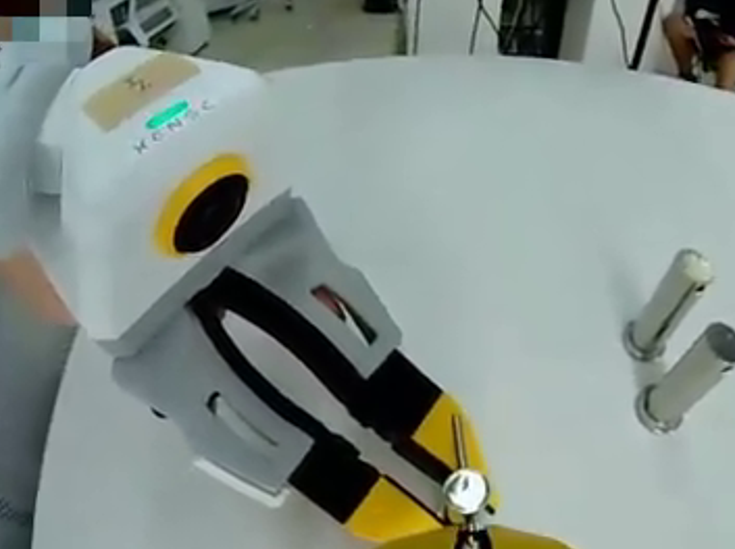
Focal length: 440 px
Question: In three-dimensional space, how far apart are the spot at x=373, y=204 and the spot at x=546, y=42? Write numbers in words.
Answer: Twenty-five inches.

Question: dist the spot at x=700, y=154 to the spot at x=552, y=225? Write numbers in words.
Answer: Eight inches.

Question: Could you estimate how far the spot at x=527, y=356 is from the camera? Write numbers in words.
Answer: Eight inches.

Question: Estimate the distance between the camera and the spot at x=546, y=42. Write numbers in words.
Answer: Twenty-eight inches.

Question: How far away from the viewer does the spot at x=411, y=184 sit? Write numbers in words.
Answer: Twelve inches.

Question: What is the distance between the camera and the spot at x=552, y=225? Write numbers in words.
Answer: Ten inches.

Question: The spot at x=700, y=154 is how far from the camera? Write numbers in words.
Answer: Thirteen inches.

